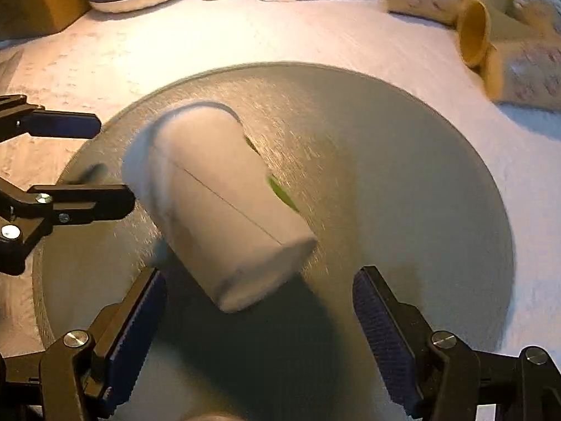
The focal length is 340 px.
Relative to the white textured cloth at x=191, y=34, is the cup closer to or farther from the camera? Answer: closer
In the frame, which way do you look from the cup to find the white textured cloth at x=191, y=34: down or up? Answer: up
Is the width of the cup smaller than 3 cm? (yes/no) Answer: no
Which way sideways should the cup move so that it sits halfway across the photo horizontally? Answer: right
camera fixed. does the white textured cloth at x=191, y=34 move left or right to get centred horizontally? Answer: right
